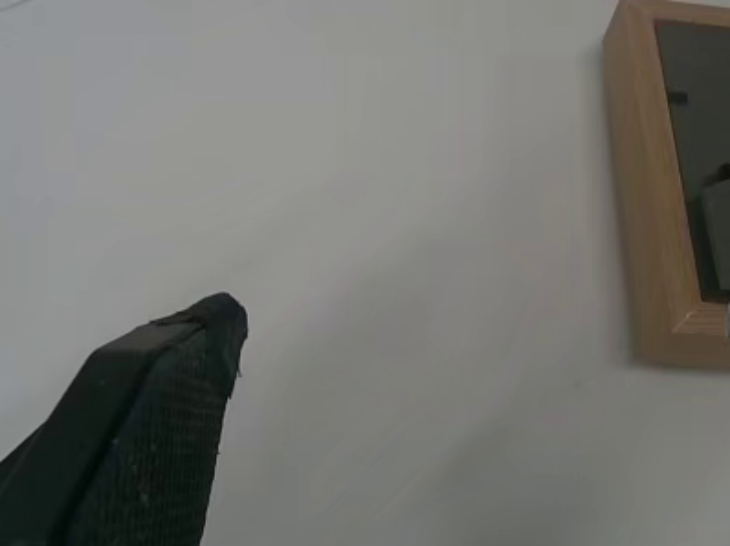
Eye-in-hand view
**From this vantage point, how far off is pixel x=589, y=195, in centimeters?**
~20.2 centimeters

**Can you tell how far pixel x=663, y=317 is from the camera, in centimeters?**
~16.5 centimeters

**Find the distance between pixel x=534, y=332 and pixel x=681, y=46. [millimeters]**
~97 millimeters

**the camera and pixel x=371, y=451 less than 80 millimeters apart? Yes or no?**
no

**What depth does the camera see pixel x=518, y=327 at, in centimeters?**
~18.0 centimeters

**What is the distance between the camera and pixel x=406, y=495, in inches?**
~6.1 inches

